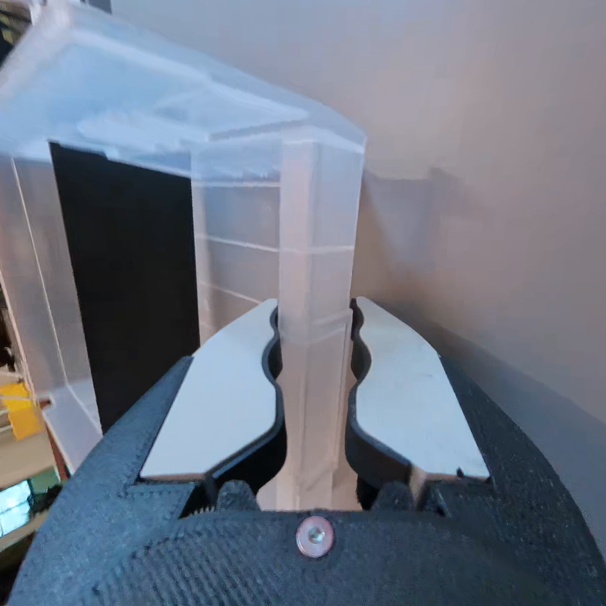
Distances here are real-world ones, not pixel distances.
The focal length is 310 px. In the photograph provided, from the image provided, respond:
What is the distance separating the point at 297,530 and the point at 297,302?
6.8 centimetres

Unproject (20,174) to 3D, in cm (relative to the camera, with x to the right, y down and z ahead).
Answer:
(-21.0, -9.4, 25.2)

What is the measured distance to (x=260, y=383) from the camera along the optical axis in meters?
0.083

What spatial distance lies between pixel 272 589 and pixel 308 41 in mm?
188

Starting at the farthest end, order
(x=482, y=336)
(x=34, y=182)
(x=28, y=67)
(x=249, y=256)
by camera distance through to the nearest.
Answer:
(x=34, y=182), (x=249, y=256), (x=482, y=336), (x=28, y=67)

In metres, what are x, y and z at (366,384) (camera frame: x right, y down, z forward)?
(0.018, 0.022, 0.082)

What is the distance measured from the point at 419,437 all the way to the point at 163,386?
0.065m

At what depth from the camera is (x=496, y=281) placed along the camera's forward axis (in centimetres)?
10.8

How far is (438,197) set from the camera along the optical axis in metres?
0.118

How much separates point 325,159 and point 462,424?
0.080m

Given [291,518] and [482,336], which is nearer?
[291,518]

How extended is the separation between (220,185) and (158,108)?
0.289 ft

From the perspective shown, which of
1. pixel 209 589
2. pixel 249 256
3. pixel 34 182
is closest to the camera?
pixel 209 589

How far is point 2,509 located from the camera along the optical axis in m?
4.339

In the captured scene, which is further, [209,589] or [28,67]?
[28,67]

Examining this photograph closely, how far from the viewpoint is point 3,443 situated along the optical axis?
4074 millimetres

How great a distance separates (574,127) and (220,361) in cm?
12.2

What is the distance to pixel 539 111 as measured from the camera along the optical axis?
94 millimetres

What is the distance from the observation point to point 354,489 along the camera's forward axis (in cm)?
17.2

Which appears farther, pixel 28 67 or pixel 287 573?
pixel 28 67

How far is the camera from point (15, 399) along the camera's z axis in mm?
1760

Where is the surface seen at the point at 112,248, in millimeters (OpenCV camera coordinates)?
(-105, -29, 181)

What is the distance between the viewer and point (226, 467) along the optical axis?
6.3cm
